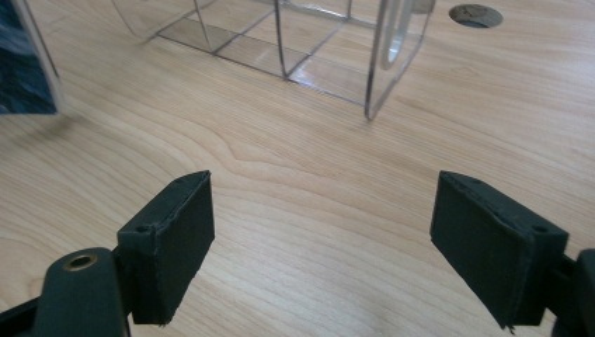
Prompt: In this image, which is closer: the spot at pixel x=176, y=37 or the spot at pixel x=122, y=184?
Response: The spot at pixel x=122, y=184, by the look of it.

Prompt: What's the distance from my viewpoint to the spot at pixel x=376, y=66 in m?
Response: Depth: 0.171 metres.

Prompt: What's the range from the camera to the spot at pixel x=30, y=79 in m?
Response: I'd say 0.206 metres.

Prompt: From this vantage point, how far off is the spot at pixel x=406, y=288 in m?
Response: 0.150 metres.

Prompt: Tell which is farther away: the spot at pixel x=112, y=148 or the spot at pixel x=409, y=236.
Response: The spot at pixel x=112, y=148 is farther.

